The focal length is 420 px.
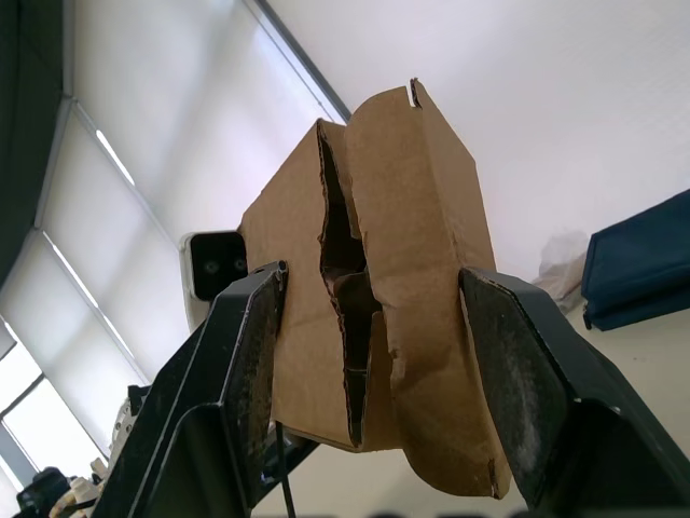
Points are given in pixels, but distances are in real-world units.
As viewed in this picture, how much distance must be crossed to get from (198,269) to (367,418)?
6.04 inches

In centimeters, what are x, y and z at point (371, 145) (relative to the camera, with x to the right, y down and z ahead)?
(0.7, -2.9, 11.0)

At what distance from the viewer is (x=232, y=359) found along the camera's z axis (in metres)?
0.07

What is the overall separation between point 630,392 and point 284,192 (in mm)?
106

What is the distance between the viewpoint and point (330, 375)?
10.5 centimetres

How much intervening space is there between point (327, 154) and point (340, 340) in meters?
0.05

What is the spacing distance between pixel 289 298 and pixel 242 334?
5.4cm

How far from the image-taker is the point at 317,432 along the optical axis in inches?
4.28

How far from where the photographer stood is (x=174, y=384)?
64 millimetres

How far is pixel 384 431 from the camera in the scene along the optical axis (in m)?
0.10

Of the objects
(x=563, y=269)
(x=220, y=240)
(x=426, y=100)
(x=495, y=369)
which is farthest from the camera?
(x=563, y=269)

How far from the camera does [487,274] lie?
91mm

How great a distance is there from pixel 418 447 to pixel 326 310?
0.127 ft

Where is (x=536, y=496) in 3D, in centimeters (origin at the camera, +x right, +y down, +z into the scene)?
(3.1, 3.9, 6.7)

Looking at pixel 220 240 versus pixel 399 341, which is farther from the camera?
pixel 220 240

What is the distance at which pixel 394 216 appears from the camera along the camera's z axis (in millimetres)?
104

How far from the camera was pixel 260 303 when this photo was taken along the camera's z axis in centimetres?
8.5

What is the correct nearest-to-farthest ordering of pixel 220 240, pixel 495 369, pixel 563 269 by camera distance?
pixel 495 369 → pixel 220 240 → pixel 563 269

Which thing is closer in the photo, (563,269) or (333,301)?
(333,301)

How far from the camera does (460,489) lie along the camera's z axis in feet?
0.30

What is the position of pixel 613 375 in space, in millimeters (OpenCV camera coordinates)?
(40, 18, 63)

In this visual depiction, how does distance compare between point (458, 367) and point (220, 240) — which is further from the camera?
point (220, 240)
